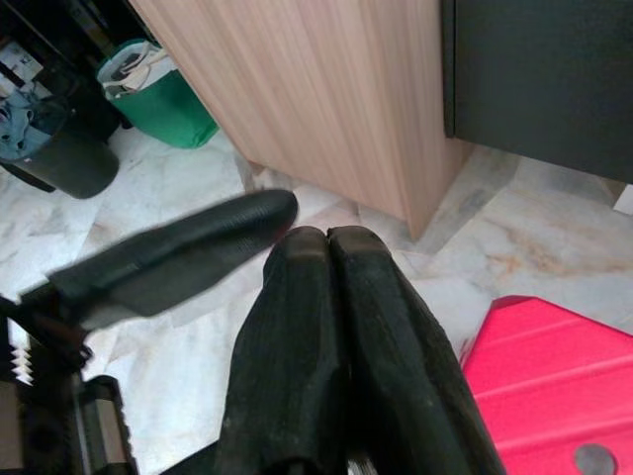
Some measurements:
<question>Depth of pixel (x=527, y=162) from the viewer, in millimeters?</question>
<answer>1003 mm from the camera.</answer>
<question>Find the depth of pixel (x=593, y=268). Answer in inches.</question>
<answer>About 33.1 in from the camera.</answer>
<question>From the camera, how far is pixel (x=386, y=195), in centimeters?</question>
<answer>Roughly 87.6 cm from the viewpoint.</answer>
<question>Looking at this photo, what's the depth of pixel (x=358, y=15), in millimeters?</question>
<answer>The depth is 498 mm.</answer>
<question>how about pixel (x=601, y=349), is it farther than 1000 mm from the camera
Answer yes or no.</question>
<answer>no</answer>
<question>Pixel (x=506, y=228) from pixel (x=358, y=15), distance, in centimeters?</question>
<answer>That's roughly 65.5 cm.</answer>
